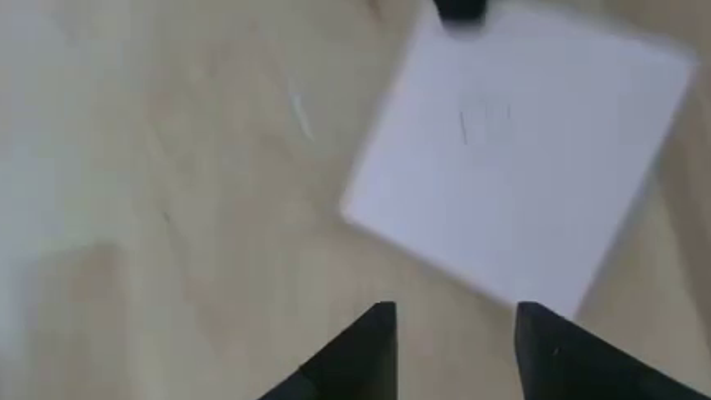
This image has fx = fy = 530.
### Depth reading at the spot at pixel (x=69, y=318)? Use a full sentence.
The distance from the camera to the spot at pixel (x=69, y=318) is 19.2 centimeters.

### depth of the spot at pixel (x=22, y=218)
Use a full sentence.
The spot at pixel (x=22, y=218) is at a depth of 20.5 centimeters.

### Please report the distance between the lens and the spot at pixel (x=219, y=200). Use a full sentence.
The spot at pixel (x=219, y=200) lies at roughly 18.3 centimeters from the camera.

